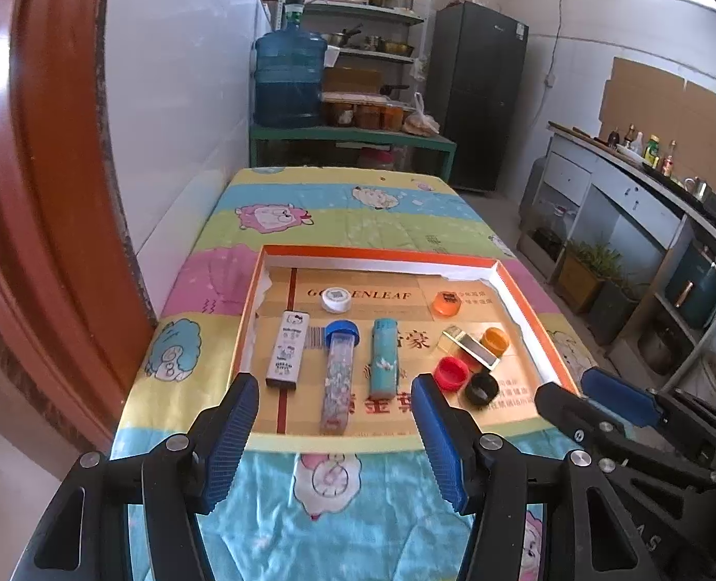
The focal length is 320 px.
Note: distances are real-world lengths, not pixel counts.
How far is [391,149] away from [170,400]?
6.599ft

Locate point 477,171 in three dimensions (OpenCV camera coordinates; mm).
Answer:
(933, -921, 2235)

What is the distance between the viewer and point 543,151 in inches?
74.48

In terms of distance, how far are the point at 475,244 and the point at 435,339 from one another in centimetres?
25.3

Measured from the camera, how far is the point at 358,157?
181.8 cm

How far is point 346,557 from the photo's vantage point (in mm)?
149

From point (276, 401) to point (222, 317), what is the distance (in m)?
0.113

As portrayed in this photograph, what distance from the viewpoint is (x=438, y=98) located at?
6.330ft

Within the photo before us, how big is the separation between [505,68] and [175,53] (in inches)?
92.34

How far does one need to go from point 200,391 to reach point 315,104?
114.1cm

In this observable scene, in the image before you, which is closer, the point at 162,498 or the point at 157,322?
the point at 162,498

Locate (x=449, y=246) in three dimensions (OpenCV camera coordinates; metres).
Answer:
(0.141, -0.068, 0.473)

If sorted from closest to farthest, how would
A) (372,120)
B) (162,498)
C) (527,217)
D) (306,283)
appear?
1. (162,498)
2. (306,283)
3. (372,120)
4. (527,217)

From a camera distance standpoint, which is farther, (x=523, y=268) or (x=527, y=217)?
(x=527, y=217)

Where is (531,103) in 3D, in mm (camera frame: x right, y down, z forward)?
(1356, -1433, 1875)

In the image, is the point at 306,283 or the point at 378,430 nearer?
the point at 378,430

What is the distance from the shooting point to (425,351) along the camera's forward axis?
29.5cm

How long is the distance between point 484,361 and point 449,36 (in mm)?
2332

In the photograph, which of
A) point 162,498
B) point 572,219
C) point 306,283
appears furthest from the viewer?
point 572,219

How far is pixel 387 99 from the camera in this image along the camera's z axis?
1.140m

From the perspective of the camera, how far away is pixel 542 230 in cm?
153.4

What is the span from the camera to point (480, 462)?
7.2 cm

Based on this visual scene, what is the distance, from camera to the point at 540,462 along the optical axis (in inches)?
2.74
